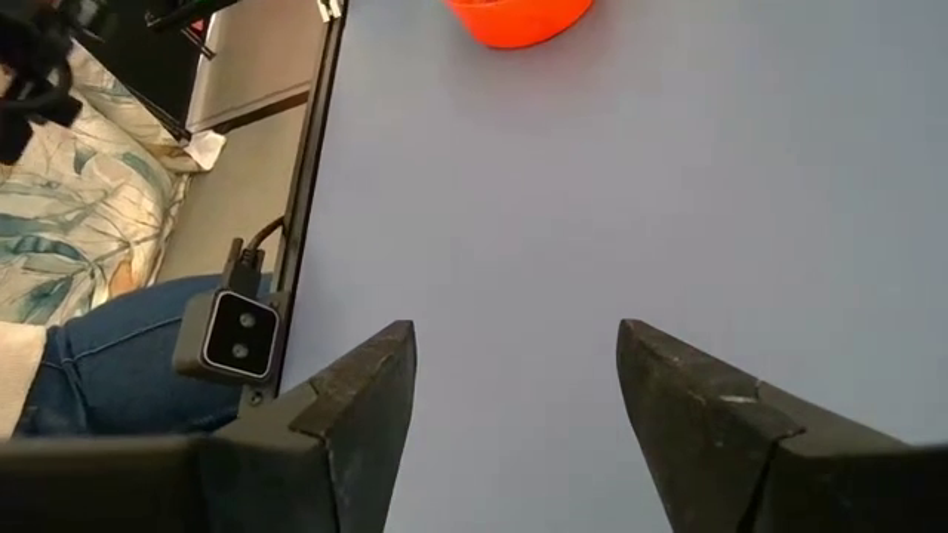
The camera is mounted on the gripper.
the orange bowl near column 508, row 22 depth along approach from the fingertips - 24.1 cm
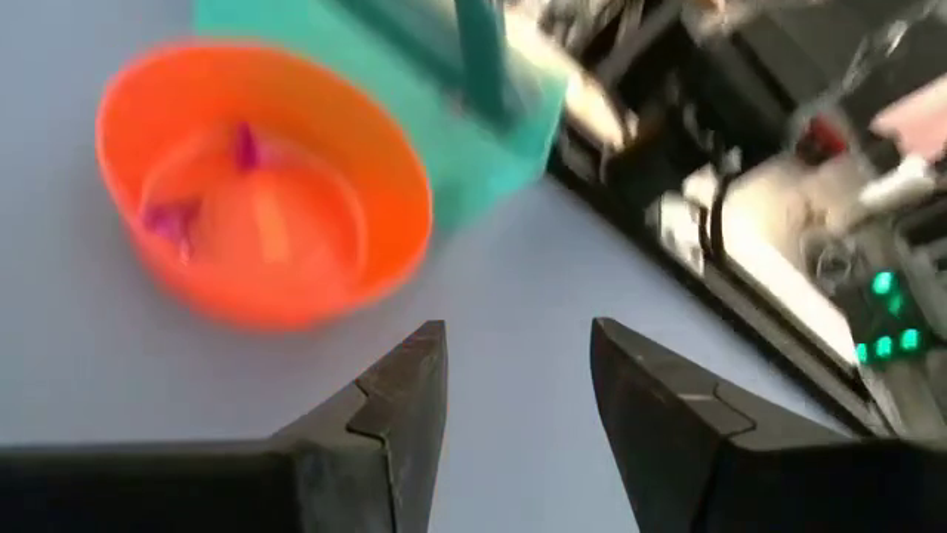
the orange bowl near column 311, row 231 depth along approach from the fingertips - 11.3 cm
